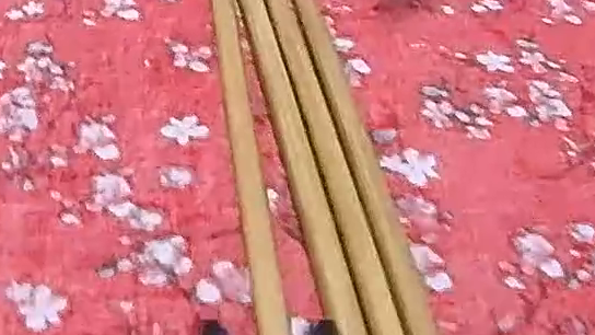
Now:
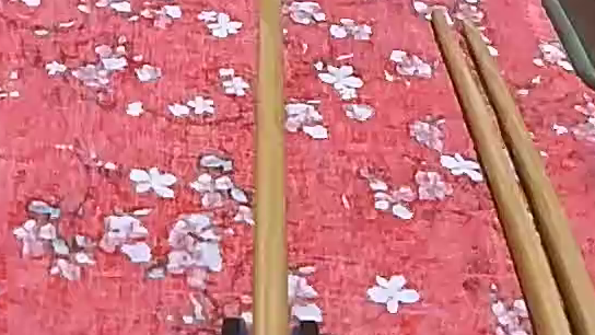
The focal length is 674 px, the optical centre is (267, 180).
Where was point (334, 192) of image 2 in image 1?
[137, 57]
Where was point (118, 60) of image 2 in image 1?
out of view
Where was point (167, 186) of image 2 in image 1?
out of view
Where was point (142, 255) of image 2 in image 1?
out of view
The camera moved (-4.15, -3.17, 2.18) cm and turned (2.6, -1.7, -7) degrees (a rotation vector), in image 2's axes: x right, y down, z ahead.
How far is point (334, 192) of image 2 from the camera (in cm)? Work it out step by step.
Same point in image 1: (137, 57)
Lens distortion: small
Without the rotation = (137, 57) rotated by (-2.6, 1.7, 7) degrees = (172, 75)
Shift in x = 172 - 334 = -162 px
Pixels from centre = 172 - 267 = -95 px
Depth = (focal length * move right - pixels from centre * move ahead) / shift = (674 * (-4.15) - (-95) * 2.18) / (-162) = (-2797.1 - (-207.1)) / (-162) = -2590 / (-162) = 16.0 cm
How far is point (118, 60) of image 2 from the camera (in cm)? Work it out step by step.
Same point in image 1: out of view, so can't triangulate
Depth: about 17.8 cm
